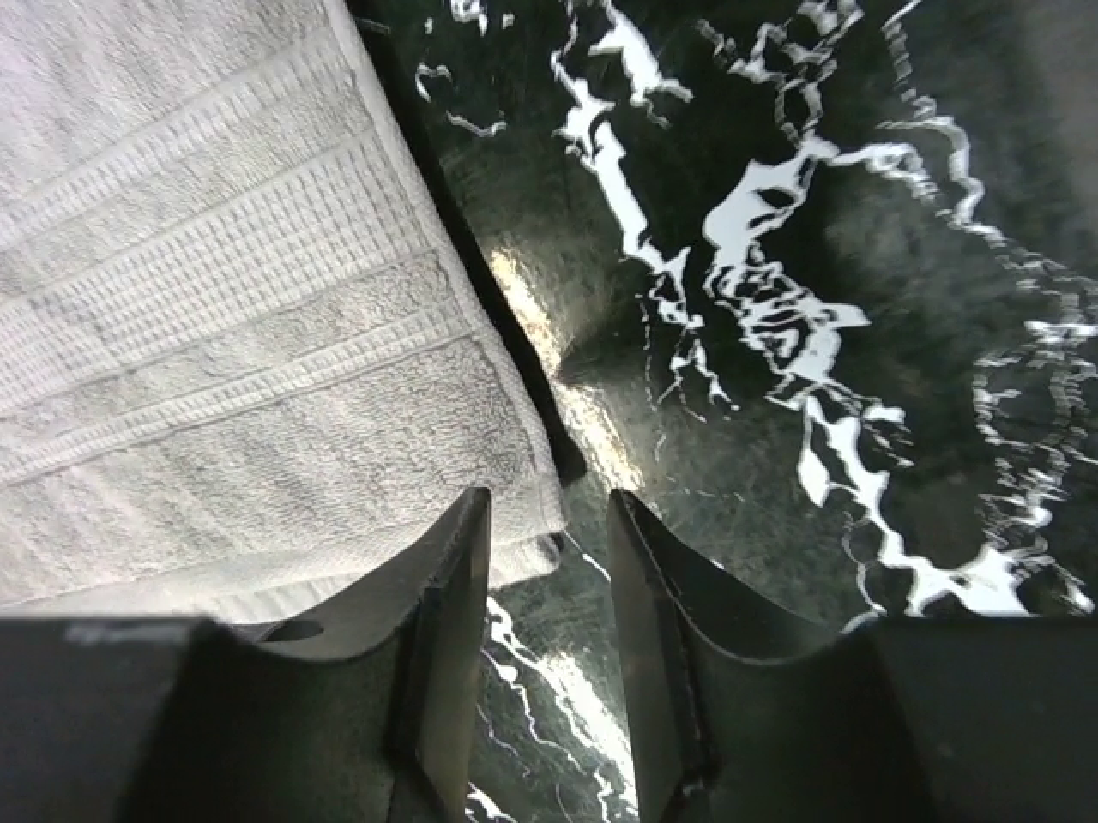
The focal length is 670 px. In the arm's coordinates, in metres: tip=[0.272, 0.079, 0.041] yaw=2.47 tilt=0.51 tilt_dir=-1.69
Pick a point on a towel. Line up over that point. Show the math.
Towel: pixel (258, 369)
Where the gripper would land: (587, 435)
Gap right in the picture: about -0.100 m
Gap up in the picture: about 0.010 m
Picture right, in the arm's axes = (cos(yaw), sin(yaw)) = (cos(2.47), sin(2.47)) = (-0.783, 0.622)
Picture up, in the arm's axes = (-sin(yaw), cos(yaw)) = (-0.622, -0.783)
Move = gap right * picture right + gap up * picture up = -0.100 * (-0.783, 0.622) + 0.010 * (-0.622, -0.783) = (0.072, -0.070) m
New position = tip + move = (0.272, 0.079) + (0.072, -0.070) = (0.344, 0.009) m
Length of the move = sqrt(0.072^2 + (-0.070)^2) = 0.100 m
Lined up to begin with (within 0.02 m)? 0.100 >= 0.02, so no
